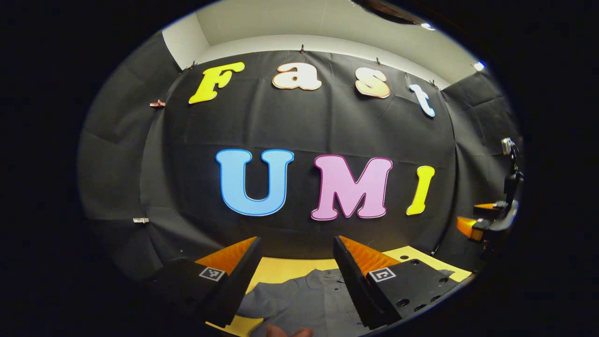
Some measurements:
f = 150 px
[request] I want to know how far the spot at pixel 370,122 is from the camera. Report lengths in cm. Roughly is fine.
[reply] 59 centimeters.
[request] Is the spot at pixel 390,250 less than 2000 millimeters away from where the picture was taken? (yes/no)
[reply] Yes.
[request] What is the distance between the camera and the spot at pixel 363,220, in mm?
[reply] 605 millimeters.
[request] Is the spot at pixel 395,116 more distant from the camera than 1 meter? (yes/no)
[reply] No.
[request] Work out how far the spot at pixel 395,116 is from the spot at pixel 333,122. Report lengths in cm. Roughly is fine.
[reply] 33 centimeters.
